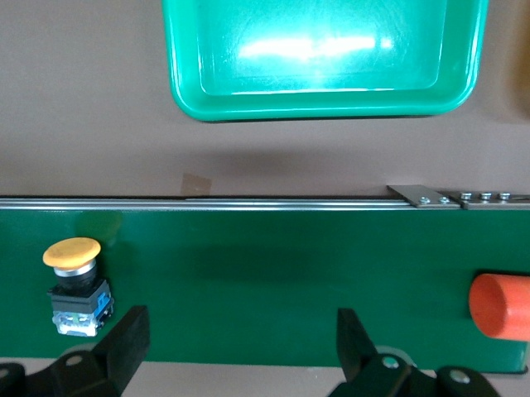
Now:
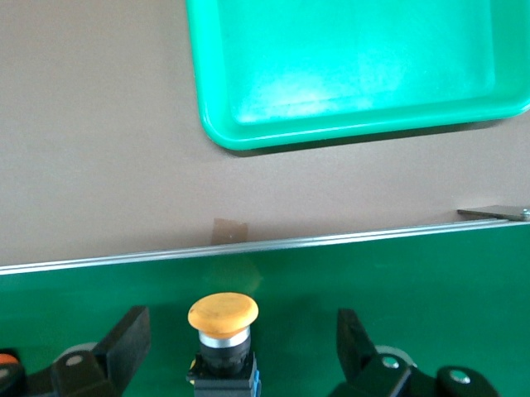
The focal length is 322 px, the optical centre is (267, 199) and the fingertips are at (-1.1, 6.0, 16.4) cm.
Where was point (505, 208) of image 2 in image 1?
[420, 190]
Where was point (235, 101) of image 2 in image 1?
[204, 71]
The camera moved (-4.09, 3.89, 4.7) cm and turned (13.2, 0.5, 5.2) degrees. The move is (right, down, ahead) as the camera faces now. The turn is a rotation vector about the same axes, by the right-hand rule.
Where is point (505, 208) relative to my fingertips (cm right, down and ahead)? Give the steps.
In image 1: (420, 190)
Lens distortion: small
Corrected for the turn = (420, 190) rotated by (-13.2, -0.5, -5.2) degrees = (421, 251)
Shift in x = 421 - 505 = -84 px
Pixels from centre = 421 - 267 = 154 px
Depth = (focal length * move right - pixels from centre * move ahead) / shift = (322 * (-4.09) - 154 * 4.7) / (-84) = (-1316.98 - 723.8) / (-84) = -2040.78 / (-84) = 24.3 cm
Right of the camera ~ 18.2 cm
Down from the camera ~ 0.7 cm
From the fingertips = (right, down, depth) - fingertips = (18.2, 0.7, 24.3) - (-1.1, 6.0, 16.4) = (19.3, -5.3, 7.9) cm
Would closing now pinch that exact spot? no
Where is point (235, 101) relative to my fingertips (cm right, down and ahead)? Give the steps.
In image 1: (204, 71)
Lens distortion: small
Corrected for the turn = (204, 71) rotated by (-13.2, -0.5, -5.2) degrees = (197, 157)
Shift in y = 157 - 101 = 56 px
Pixels from centre = 157 - 199 = -42 px
Depth = (focal length * move down - pixels from centre * move ahead) / shift = (322 * 3.89 - (-42) * 4.7) / 56 = (1252.58 - (-197.4)) / 56 = 1449.98 / 56 = 25.9 cm
Right of the camera = (x - centre x) * depth / focal length = (235 - 267) * 25.9 / 322 = -2.6 cm
Down from the camera = (y - centre y) * depth / focal length = (101 - 199) * 25.9 / 322 = -7.9 cm
From the fingertips = (right, down, depth) - fingertips = (-2.6, -7.9, 25.9) - (-1.1, 6.0, 16.4) = (-1.5, -13.9, 9.5) cm
Would closing now pinch that exact spot? no
